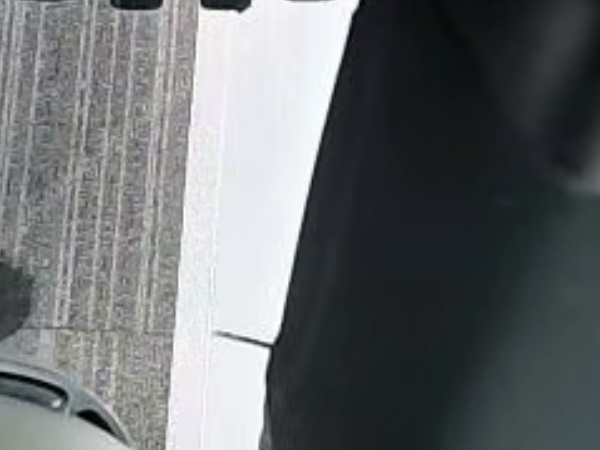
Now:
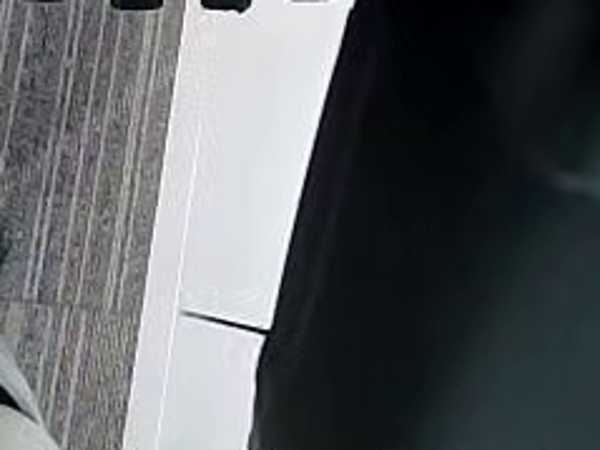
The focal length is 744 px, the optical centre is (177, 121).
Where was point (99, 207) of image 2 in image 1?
[124, 227]
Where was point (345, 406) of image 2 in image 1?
on the gripper
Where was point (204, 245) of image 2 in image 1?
[234, 262]
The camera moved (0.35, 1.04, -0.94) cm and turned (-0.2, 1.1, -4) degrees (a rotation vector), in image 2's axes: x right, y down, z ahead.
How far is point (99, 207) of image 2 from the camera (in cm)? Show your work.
Same point in image 1: (124, 227)
Lens distortion: small
Corrected for the turn = (124, 227) rotated by (0.2, -1.1, 4) degrees = (102, 220)
Parallax in y = 220 - 207 = 13 px
Pixels from centre = 220 - 121 = 99 px
Depth = (focal length · move down - pixels from centre · move ahead) / parallax = (744 · 1.04 - 99 · (-0.94)) / 13 = (773.76 - (-93.06)) / 13 = 866.82 / 13 = 66.7 cm
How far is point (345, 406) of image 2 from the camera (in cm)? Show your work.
Same point in image 1: it moves with the camera, so can't triangulate
Depth ≈ 5.1 cm
